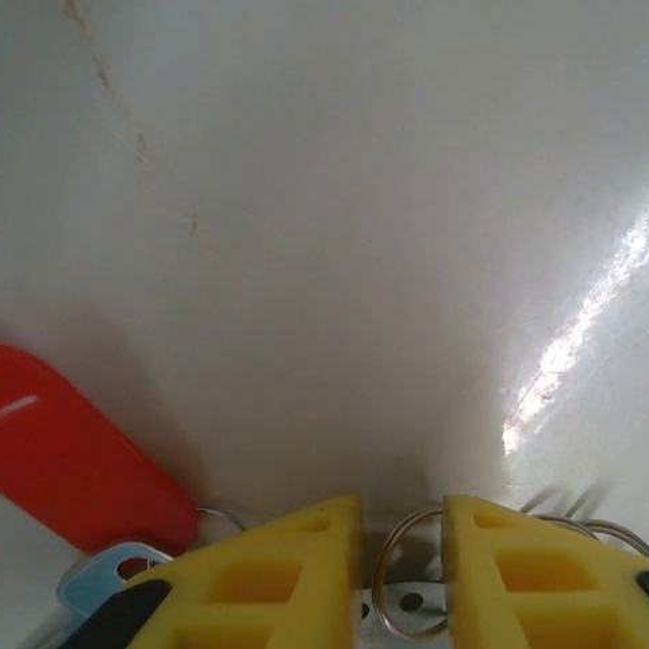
The alignment correction needed for the red tag in the end effector's frame is 0.057 m to the left and 0.021 m up.
